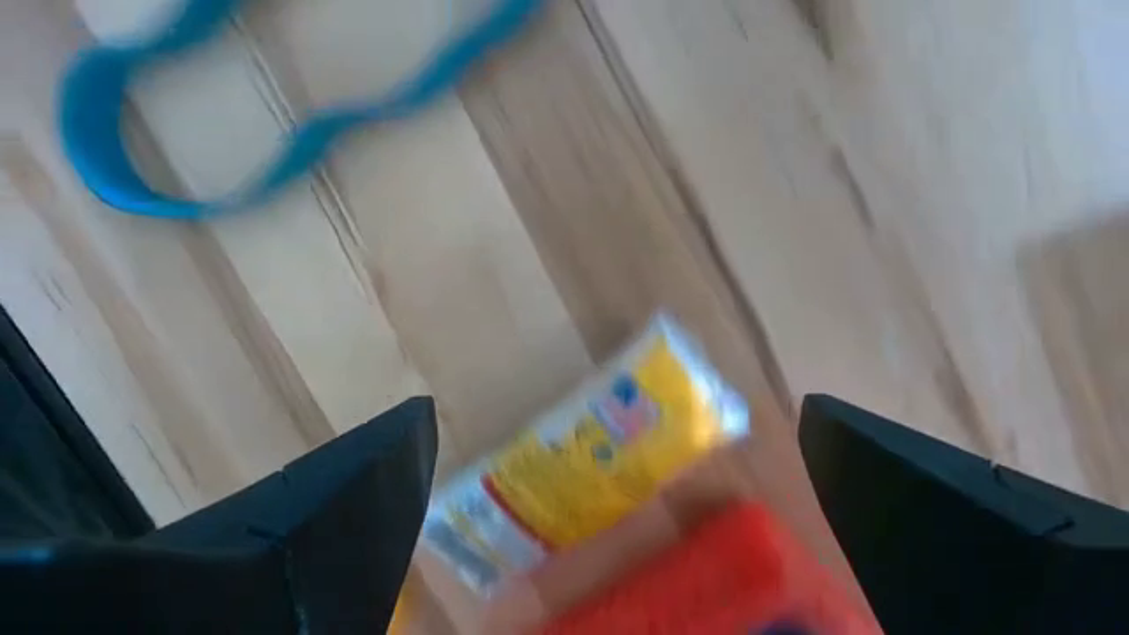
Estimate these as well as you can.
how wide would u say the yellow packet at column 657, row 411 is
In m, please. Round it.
0.03 meters.
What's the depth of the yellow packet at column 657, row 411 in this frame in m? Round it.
0.13 meters.
